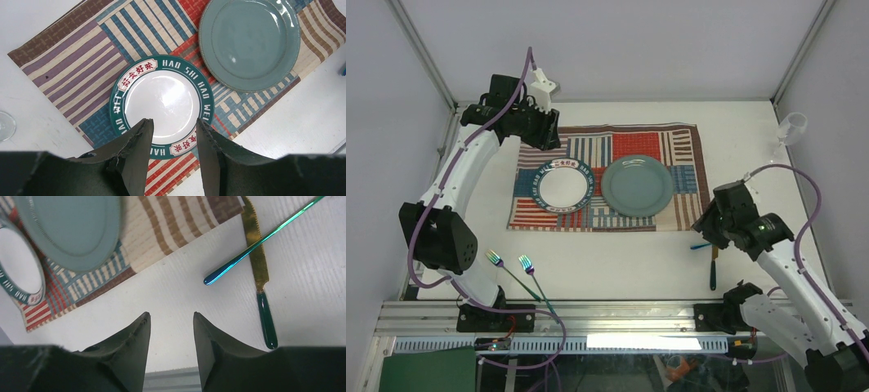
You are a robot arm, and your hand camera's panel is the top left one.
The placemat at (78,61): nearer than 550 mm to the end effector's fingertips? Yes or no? yes
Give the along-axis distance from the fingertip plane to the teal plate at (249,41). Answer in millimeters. 249
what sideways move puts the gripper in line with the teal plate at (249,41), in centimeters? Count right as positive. 15.5
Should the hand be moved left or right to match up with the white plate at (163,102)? left
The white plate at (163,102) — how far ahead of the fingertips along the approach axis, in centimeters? 14.0
